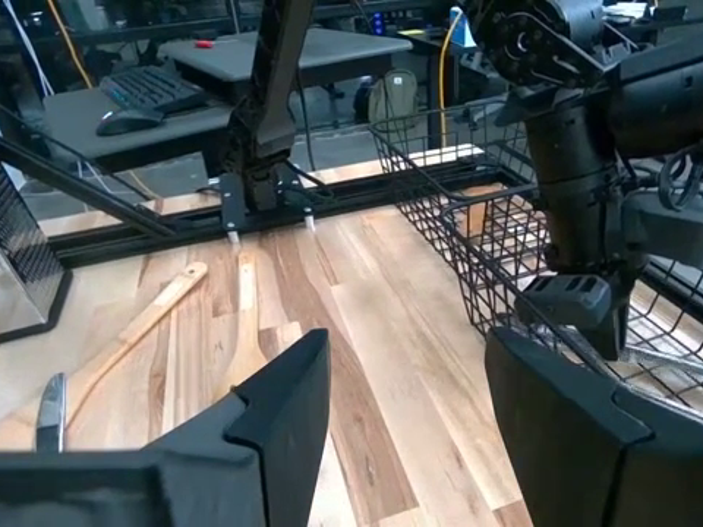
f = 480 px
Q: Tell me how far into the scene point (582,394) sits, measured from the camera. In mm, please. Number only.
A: 71
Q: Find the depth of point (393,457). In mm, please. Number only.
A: 351
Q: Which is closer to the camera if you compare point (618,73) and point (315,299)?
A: point (618,73)
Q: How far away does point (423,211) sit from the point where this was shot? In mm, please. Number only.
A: 673
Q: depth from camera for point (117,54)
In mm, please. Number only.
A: 3535
